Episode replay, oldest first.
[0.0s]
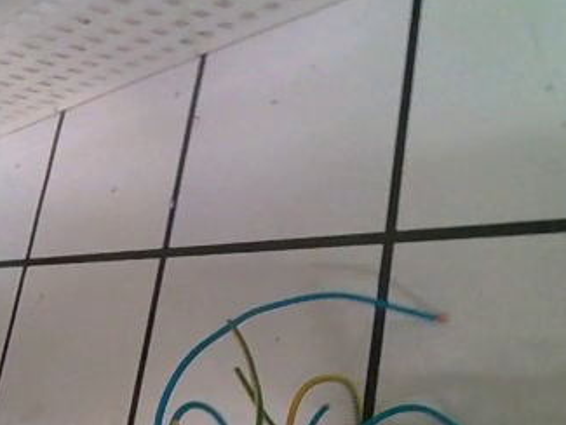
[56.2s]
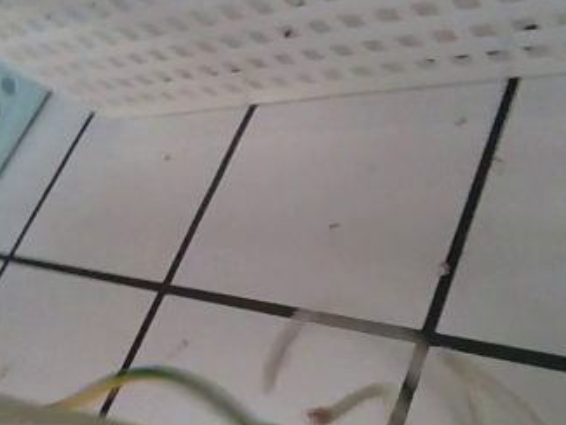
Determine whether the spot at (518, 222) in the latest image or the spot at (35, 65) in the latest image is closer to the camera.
The spot at (518, 222) in the latest image.
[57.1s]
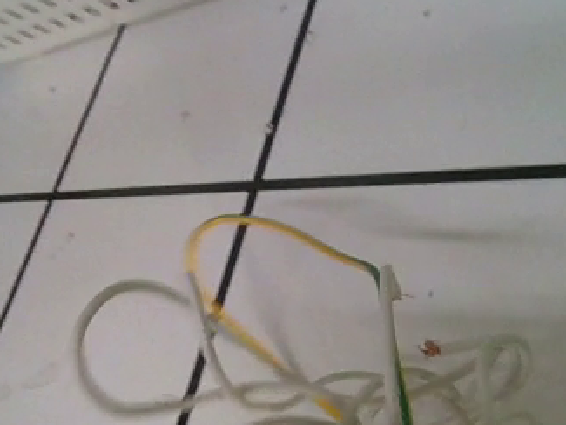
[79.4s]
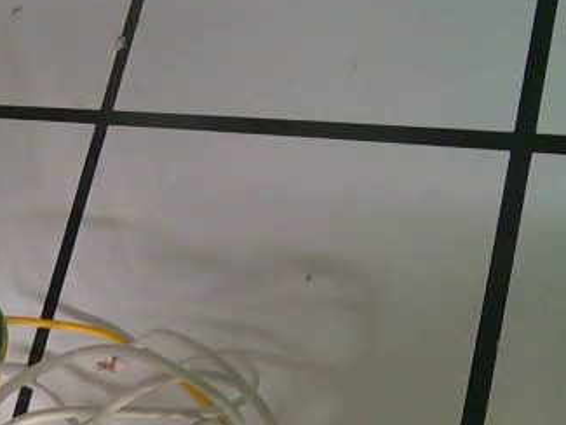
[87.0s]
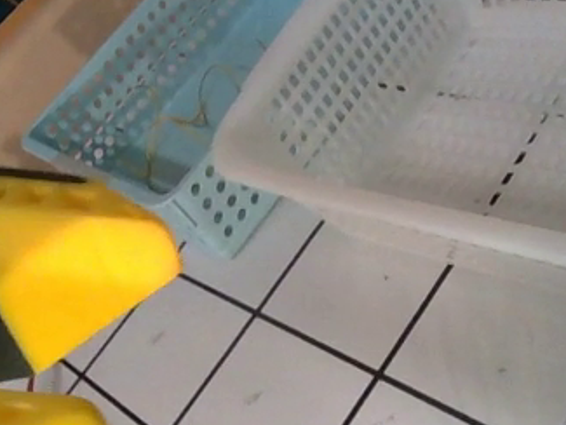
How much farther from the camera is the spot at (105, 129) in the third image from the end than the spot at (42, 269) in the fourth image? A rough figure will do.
0.11 metres.
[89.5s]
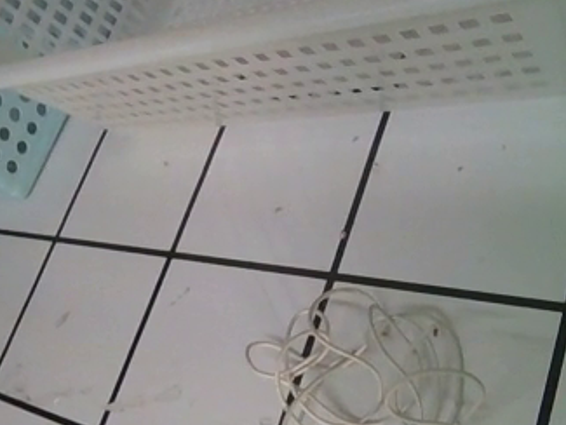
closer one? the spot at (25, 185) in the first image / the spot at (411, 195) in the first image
The spot at (411, 195) in the first image.
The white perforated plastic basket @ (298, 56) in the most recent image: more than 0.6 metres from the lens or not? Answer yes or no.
No.
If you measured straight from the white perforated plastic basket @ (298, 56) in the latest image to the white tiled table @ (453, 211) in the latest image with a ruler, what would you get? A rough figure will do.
~0.09 metres.
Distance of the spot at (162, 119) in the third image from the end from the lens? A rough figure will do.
~0.17 metres.
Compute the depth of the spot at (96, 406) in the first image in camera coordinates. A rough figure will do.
~0.26 metres.
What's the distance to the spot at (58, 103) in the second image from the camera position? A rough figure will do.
~0.36 metres.
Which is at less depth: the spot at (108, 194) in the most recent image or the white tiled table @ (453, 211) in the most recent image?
The white tiled table @ (453, 211) in the most recent image.
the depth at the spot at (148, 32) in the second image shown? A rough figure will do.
~0.22 metres.
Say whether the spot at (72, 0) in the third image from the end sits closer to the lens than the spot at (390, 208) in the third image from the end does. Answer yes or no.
No.
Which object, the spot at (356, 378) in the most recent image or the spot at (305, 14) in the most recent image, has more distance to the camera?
The spot at (356, 378) in the most recent image.
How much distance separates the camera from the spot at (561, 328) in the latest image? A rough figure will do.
~0.25 metres.
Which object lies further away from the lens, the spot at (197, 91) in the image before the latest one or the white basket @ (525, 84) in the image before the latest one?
The spot at (197, 91) in the image before the latest one.
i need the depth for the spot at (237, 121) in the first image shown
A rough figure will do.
~0.27 metres.
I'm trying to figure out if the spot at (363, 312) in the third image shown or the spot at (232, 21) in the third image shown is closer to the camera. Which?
The spot at (363, 312) in the third image shown.
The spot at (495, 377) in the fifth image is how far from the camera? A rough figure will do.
~0.35 metres.
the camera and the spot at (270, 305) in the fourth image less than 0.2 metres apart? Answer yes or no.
Yes.
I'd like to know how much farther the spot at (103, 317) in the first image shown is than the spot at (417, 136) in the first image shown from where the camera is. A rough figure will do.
~0.06 metres.
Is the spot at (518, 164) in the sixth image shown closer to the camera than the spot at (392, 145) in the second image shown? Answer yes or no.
No.
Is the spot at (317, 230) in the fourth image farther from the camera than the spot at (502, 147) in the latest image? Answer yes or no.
No.
